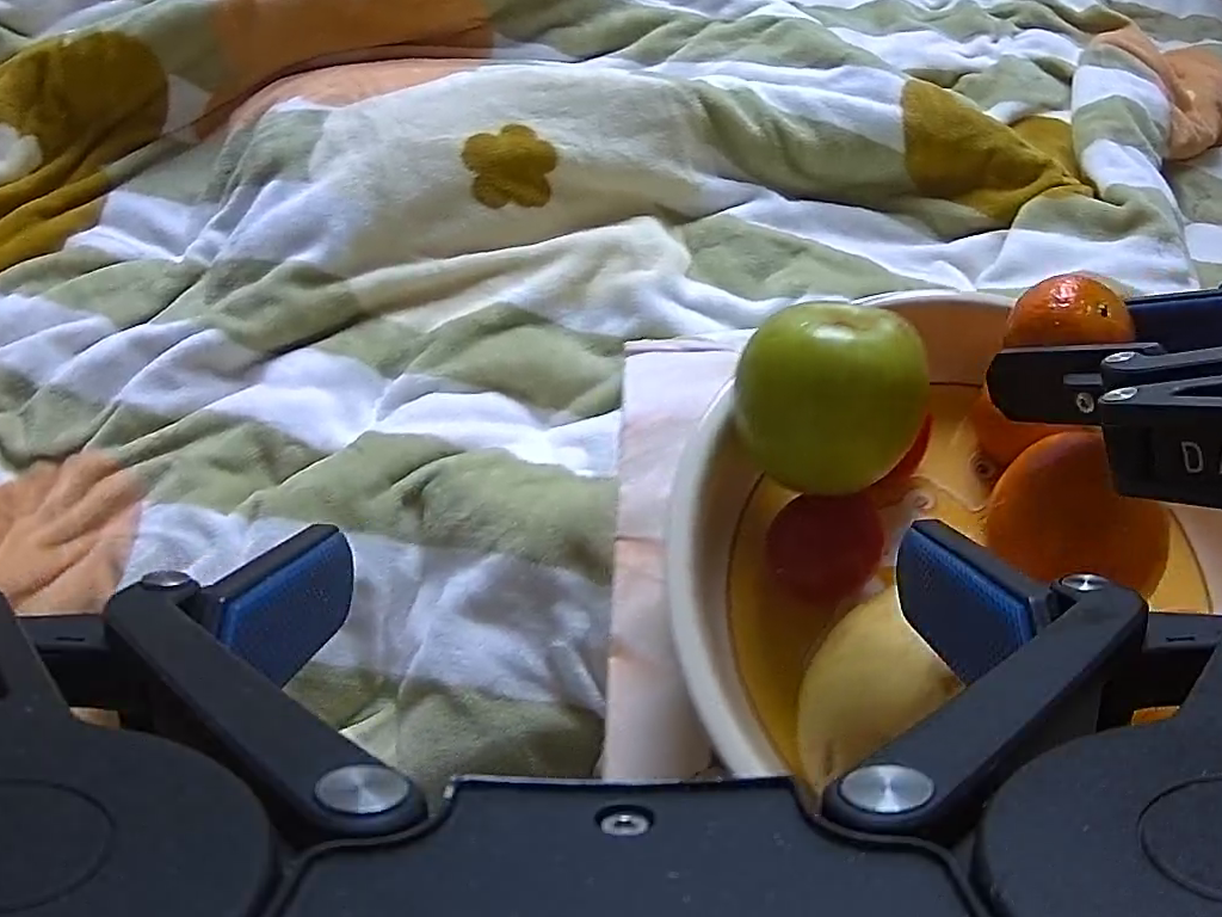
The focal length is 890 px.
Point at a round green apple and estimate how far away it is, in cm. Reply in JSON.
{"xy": [833, 382], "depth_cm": 20.0}
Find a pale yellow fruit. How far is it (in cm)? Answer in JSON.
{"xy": [872, 678], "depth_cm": 16.4}
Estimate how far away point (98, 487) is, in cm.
44.0
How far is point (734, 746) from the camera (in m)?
0.17
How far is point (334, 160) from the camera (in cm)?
56.5
